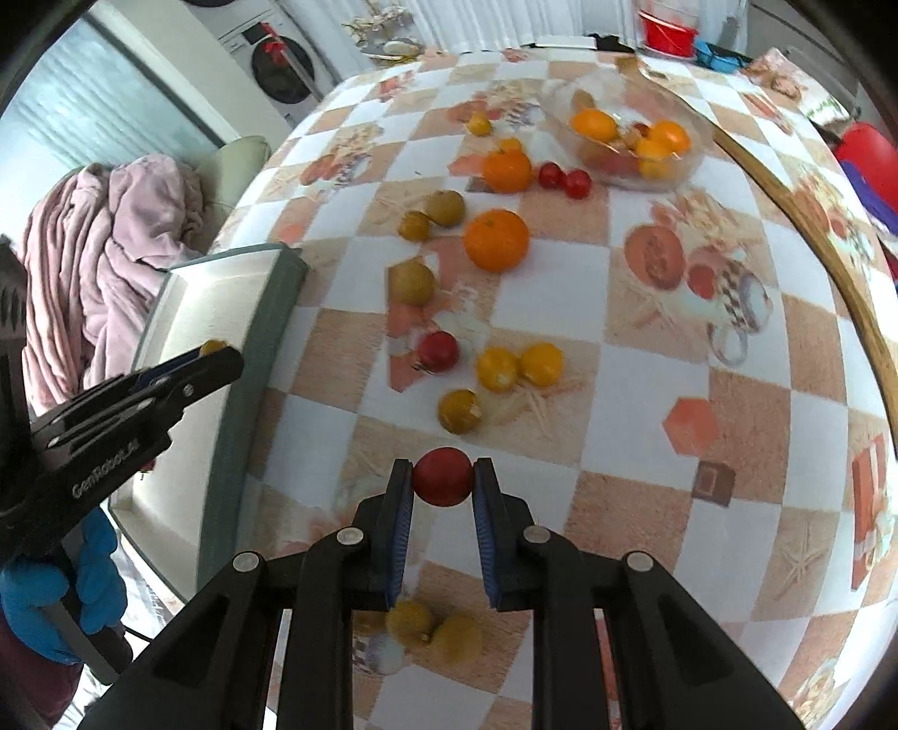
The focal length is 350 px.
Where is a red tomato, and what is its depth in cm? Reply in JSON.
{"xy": [443, 475], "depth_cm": 11.1}
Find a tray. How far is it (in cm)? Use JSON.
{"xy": [224, 292], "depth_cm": 28.7}
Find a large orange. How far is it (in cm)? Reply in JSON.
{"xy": [496, 240], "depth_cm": 17.7}
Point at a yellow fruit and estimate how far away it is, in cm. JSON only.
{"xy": [211, 346], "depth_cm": 15.7}
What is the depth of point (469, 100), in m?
0.28
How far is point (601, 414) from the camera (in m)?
0.16
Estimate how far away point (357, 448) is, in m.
0.20
